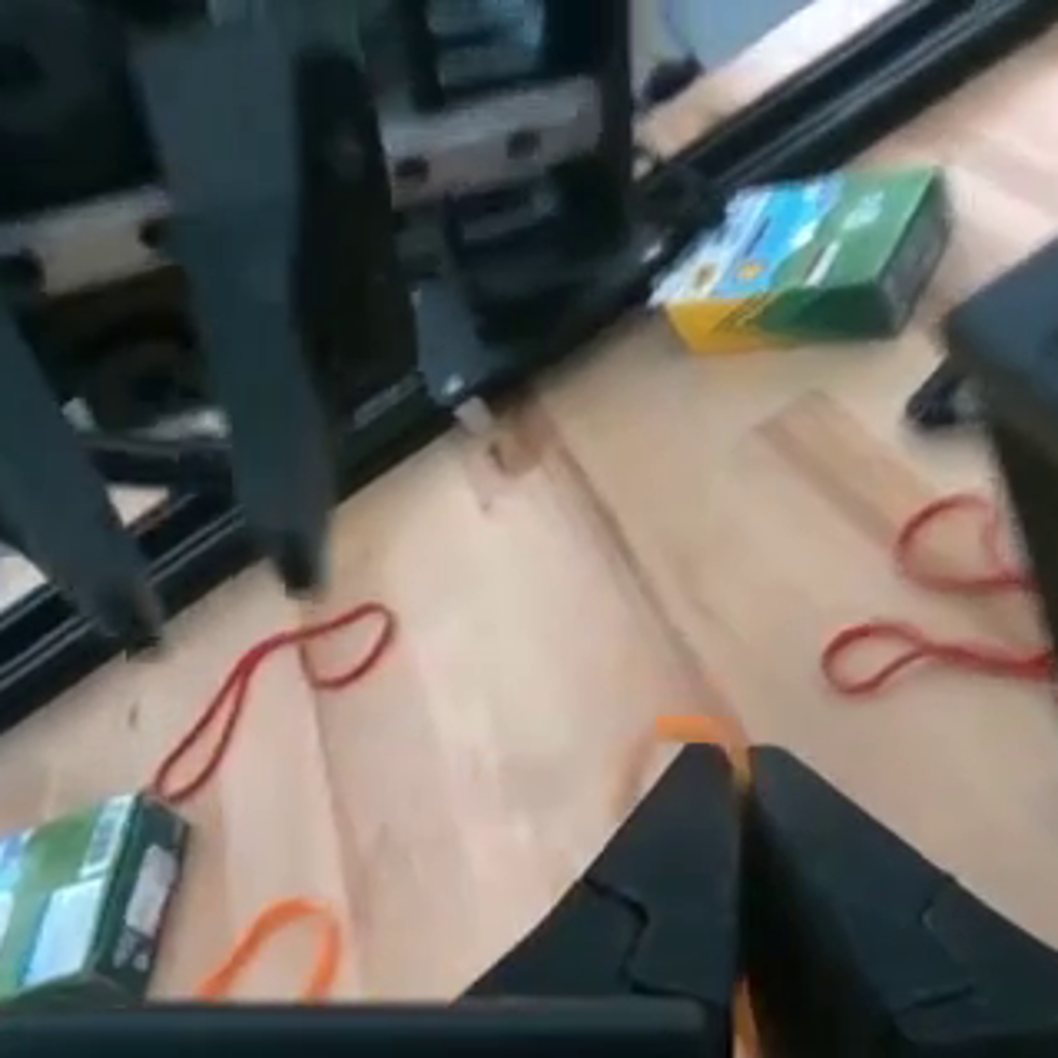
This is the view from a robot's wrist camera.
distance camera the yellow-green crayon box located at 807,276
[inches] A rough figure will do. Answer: 16 inches.
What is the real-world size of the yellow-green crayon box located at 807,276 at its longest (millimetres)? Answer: 111 millimetres.
